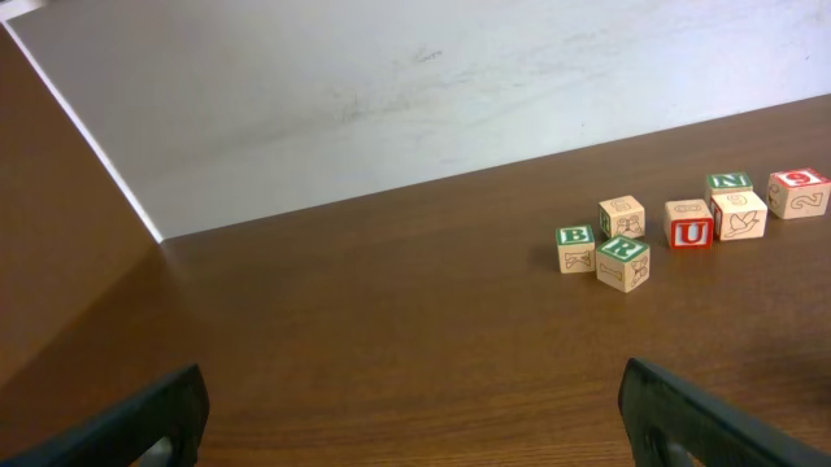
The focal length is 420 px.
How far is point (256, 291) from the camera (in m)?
0.496
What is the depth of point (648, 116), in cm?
56.4
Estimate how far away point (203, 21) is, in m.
0.533
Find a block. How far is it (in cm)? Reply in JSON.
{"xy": [797, 187], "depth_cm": 34.7}
